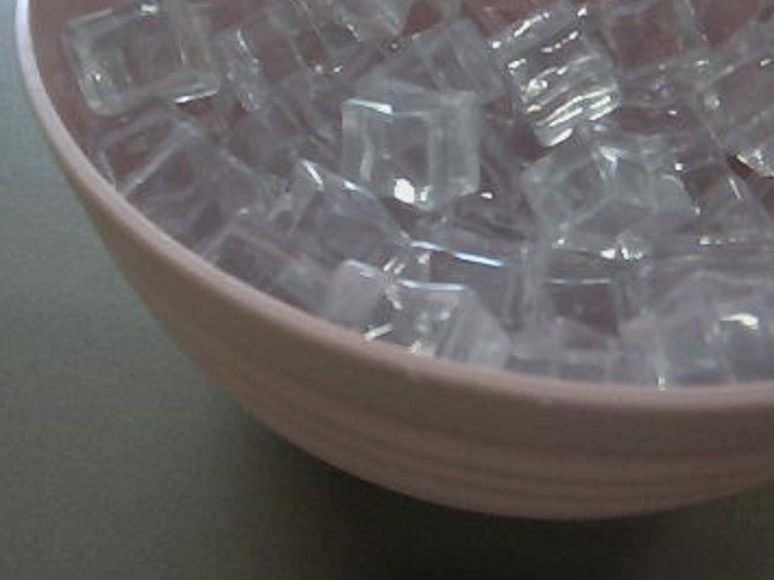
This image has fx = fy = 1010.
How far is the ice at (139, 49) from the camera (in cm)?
20.0
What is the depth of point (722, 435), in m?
0.132
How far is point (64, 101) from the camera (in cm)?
18.3
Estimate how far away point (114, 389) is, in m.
0.244
